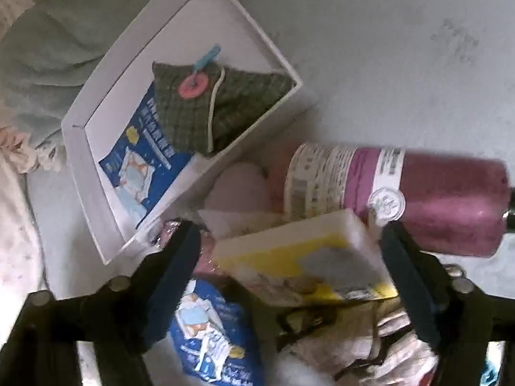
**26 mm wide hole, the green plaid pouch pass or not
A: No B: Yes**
A

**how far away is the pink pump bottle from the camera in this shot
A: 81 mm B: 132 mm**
B

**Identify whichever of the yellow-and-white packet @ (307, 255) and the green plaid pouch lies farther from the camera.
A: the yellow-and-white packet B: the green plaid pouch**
B

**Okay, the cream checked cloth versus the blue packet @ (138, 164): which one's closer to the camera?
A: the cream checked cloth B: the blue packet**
A

